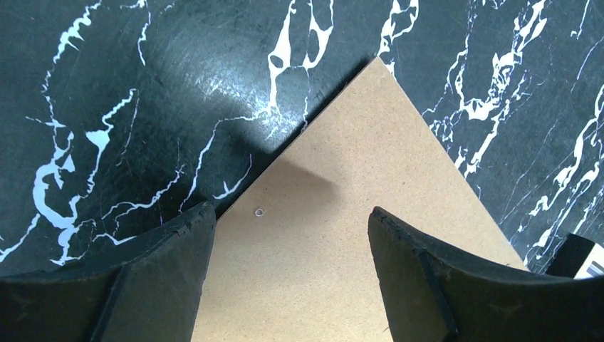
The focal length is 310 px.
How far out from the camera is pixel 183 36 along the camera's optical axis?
0.410 ft

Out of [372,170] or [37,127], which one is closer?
[37,127]

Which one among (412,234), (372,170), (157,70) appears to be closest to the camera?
(412,234)

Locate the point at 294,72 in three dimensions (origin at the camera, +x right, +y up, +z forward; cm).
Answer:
(-0.1, 4.9, 14.7)

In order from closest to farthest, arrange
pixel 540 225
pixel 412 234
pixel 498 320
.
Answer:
pixel 498 320 → pixel 412 234 → pixel 540 225

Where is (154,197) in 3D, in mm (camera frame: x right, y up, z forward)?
(-64, -10, 139)

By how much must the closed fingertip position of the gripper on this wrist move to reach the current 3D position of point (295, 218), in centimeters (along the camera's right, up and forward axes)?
(0.2, -0.6, 1.9)

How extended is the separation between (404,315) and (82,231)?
0.437 feet

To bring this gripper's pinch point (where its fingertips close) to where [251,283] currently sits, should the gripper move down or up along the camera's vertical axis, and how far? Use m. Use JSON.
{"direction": "down", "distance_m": 0.042}

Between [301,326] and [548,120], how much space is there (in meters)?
0.24

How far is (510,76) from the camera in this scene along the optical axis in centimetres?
20.6

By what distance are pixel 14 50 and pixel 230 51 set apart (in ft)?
0.25

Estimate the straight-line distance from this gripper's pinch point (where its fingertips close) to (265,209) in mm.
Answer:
18

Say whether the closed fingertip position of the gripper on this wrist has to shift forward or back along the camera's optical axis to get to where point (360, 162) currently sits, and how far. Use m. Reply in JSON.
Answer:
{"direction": "forward", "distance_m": 0.026}

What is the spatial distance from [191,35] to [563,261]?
1.239 feet

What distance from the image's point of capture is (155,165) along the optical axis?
13.5cm

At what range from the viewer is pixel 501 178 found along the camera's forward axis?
0.23 meters

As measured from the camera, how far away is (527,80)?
0.700ft

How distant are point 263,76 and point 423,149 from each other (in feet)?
0.36

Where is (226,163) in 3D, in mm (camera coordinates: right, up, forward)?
(-34, 5, 147)

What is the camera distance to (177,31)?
124 millimetres

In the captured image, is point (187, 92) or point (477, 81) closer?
point (187, 92)

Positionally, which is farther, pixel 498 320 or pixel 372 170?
pixel 372 170

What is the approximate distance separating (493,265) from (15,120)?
16.3cm

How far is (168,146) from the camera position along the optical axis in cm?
13.5

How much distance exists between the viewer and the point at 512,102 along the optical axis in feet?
0.70

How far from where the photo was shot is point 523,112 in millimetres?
222
